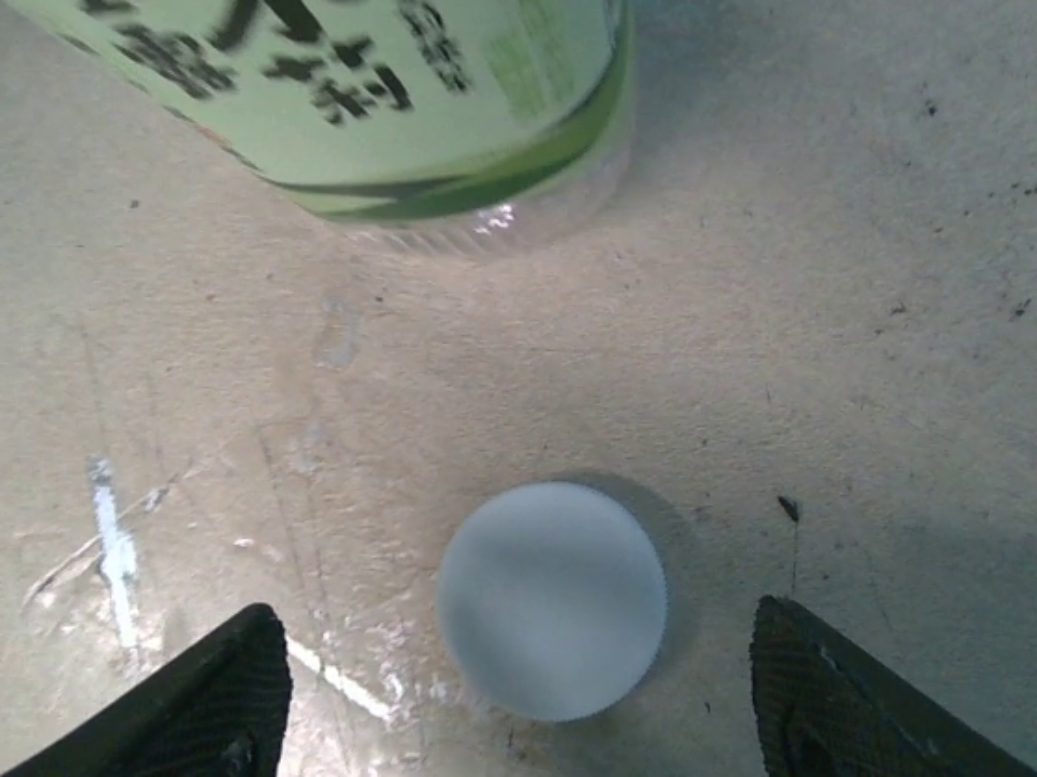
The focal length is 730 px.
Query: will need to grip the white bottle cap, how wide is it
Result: I'd put it at 39mm.
